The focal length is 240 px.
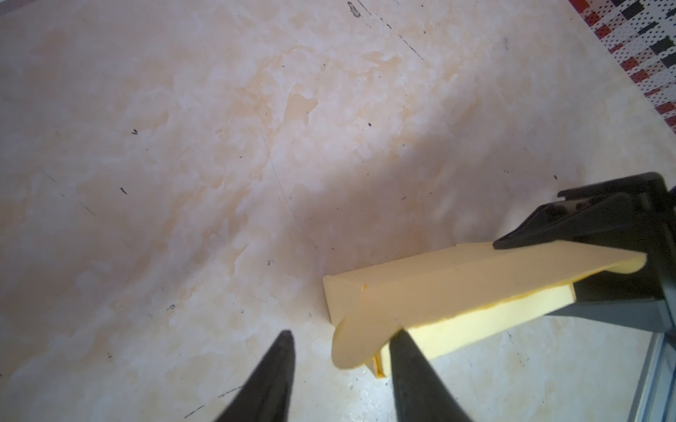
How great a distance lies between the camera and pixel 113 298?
0.177 m

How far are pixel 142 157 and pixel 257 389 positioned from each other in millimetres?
215

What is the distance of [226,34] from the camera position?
23.8cm

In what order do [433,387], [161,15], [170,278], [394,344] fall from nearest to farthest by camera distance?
1. [433,387]
2. [394,344]
3. [170,278]
4. [161,15]

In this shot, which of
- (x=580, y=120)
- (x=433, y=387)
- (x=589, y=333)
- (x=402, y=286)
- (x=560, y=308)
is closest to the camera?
(x=433, y=387)

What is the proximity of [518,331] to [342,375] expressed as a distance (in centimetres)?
20.2

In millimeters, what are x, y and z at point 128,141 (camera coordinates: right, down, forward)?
(-179, -52, 198)

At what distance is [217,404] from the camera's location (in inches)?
7.13

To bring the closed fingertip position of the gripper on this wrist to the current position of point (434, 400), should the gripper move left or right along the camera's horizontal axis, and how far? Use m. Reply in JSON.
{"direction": "right", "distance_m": 0.025}

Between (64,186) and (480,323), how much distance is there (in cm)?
30.5

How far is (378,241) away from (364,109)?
0.444ft

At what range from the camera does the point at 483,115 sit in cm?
30.9

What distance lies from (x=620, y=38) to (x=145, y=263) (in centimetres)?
79.9

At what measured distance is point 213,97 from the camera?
223 mm

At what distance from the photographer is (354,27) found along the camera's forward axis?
281mm

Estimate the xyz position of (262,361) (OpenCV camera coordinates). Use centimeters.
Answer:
(-2.6, 4.5, 7.5)

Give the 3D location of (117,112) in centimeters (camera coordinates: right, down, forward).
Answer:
(-19.0, -7.5, 20.0)

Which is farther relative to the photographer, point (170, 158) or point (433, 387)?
point (170, 158)

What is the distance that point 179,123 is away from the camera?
21.1 cm

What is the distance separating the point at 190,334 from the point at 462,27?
0.456 metres

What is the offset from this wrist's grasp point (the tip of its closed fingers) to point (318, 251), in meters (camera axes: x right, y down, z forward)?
(-0.022, -0.013, 0.128)

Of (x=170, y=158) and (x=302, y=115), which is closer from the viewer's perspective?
(x=170, y=158)

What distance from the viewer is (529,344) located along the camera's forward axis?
0.864 ft

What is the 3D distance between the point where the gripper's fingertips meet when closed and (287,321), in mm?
126

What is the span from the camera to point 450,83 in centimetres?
30.5

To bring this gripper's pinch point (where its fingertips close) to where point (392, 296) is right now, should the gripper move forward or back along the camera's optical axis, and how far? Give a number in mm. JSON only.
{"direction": "forward", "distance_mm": 24}
